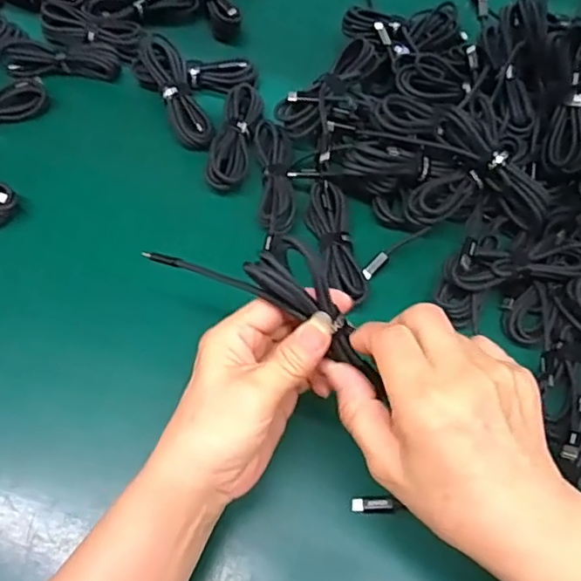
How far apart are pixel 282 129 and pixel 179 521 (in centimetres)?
33.0

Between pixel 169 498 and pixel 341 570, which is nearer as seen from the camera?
pixel 169 498

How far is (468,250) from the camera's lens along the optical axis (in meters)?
0.400

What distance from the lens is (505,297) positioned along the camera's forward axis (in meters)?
0.432

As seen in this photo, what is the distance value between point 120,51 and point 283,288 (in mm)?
361

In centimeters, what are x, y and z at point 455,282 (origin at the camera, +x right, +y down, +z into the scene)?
(11.9, -0.6, 41.3)

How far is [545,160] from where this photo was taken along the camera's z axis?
0.462m

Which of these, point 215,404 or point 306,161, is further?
point 306,161

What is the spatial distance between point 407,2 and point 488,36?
19.7 centimetres

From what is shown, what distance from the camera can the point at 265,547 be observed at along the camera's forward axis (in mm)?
355

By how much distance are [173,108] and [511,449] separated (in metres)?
0.391

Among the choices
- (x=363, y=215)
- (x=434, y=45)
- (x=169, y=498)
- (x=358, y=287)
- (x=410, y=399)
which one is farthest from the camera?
(x=434, y=45)

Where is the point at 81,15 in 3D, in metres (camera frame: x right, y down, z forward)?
(-0.203, -0.268, 0.558)

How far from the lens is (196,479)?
0.282 m

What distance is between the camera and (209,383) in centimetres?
28.7

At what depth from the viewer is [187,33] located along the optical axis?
1.879ft

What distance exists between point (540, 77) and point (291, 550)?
16.28 inches

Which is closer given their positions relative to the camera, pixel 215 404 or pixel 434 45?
pixel 215 404

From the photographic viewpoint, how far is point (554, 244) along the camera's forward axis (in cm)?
40.8

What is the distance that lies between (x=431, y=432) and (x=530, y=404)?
0.057 metres

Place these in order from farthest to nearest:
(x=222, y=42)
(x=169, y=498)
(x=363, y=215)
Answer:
(x=222, y=42), (x=363, y=215), (x=169, y=498)

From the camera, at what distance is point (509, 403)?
24.8 centimetres

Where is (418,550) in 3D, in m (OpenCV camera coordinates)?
(0.079, 0.160, 0.353)
